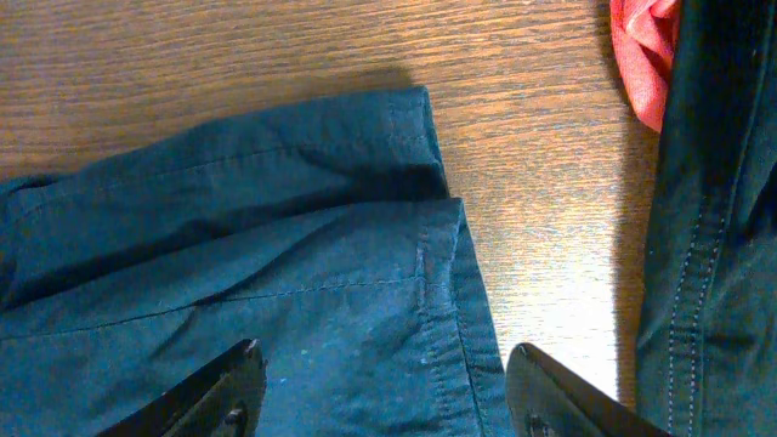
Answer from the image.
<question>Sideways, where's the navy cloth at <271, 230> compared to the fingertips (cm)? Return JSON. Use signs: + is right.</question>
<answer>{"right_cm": -4.5}</answer>
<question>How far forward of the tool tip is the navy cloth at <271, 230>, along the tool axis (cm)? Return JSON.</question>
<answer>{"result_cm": 6.6}</answer>
